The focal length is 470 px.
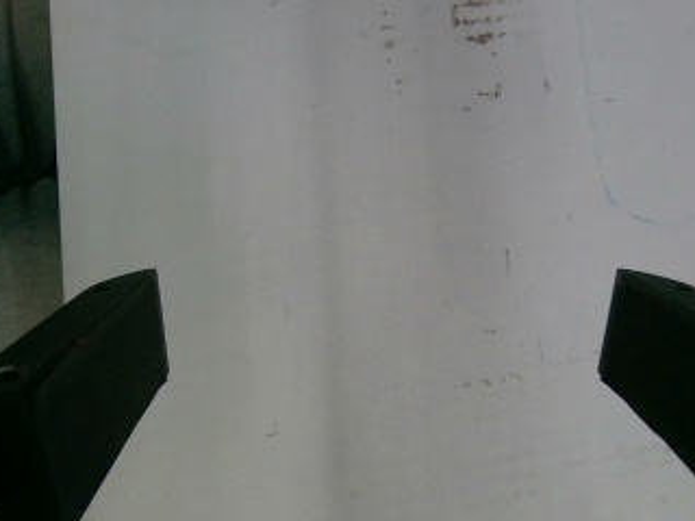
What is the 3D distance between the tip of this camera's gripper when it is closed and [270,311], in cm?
14.9

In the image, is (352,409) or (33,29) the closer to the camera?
(352,409)

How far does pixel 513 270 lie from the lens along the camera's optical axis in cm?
26.8

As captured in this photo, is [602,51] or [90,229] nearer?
[90,229]

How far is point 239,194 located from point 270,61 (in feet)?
0.252

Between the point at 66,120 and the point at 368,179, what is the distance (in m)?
0.165

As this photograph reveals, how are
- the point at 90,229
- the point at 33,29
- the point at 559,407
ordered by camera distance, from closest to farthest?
1. the point at 90,229
2. the point at 559,407
3. the point at 33,29

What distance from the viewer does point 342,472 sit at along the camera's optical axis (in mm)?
249

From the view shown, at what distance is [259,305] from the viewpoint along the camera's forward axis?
0.825ft

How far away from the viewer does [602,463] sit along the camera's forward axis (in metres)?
0.265

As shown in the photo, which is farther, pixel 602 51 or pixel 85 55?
pixel 602 51

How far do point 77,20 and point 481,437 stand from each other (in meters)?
0.317

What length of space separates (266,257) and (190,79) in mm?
107

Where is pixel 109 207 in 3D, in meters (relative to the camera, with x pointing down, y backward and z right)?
(-0.028, -0.247, -0.126)

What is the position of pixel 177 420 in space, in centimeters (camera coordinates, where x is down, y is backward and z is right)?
(8.3, -24.2, -8.9)

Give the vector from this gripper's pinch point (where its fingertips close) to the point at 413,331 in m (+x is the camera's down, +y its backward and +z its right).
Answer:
(0.030, -0.147, 0.029)

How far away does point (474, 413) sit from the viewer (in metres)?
0.259

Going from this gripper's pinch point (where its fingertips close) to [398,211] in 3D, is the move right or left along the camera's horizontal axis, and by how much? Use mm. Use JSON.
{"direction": "right", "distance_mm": 21}

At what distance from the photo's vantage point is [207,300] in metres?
0.249

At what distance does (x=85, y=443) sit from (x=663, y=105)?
338mm

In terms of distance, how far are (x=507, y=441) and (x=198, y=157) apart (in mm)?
230

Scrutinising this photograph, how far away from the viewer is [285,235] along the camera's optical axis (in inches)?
10.07

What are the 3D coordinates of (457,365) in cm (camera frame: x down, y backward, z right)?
(5.8, -26.0, 6.0)

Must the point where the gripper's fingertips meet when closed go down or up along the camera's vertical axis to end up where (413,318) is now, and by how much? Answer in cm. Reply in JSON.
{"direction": "down", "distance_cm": 2.3}

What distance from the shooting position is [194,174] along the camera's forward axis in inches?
9.96

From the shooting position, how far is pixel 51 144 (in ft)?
1.340

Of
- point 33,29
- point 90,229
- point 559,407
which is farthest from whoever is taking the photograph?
point 33,29
